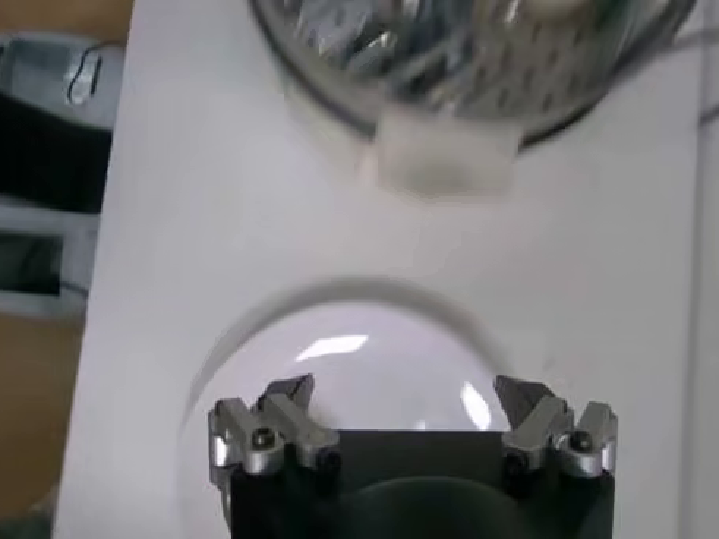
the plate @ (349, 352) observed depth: 17.9 in
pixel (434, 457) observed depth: 5.8 in
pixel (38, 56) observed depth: 40.1 in
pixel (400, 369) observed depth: 17.9 in
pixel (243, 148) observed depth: 18.6 in
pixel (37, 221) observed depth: 37.6 in
